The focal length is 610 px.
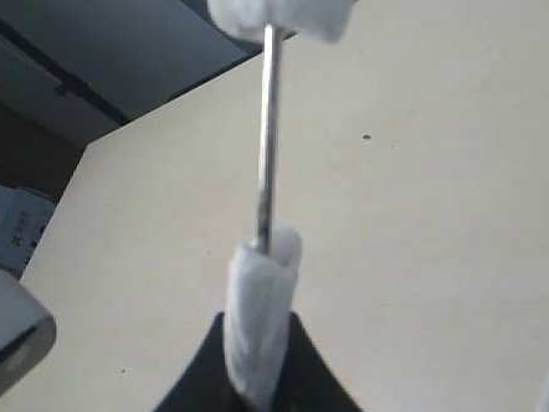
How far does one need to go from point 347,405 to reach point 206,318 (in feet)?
1.454

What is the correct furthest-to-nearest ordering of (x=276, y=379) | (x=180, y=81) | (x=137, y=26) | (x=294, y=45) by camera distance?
(x=180, y=81), (x=137, y=26), (x=294, y=45), (x=276, y=379)

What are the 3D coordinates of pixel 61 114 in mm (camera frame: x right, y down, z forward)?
(-704, -302, 2004)

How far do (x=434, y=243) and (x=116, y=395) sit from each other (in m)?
0.340

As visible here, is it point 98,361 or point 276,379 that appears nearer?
point 276,379

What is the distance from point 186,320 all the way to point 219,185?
15.3 cm

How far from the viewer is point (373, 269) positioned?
0.402m

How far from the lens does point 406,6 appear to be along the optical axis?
21.30 inches

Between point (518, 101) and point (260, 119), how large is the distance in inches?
11.91

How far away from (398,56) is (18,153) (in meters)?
1.791

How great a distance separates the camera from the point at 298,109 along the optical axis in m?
0.587

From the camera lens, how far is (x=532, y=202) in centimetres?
34.0

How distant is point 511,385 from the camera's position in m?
0.296

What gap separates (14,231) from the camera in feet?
5.751

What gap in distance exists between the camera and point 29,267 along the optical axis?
97.3cm

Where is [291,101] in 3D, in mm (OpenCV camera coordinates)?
(17, -105, 607)

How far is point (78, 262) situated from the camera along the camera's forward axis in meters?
0.816

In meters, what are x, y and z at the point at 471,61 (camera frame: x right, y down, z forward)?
(0.140, -0.103, 0.438)

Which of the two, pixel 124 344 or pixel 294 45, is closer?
pixel 124 344

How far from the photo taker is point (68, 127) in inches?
81.66

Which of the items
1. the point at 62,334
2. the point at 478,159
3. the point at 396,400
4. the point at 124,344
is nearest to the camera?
the point at 396,400

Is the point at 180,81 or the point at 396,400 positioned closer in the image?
the point at 396,400

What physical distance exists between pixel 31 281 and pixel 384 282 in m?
0.693
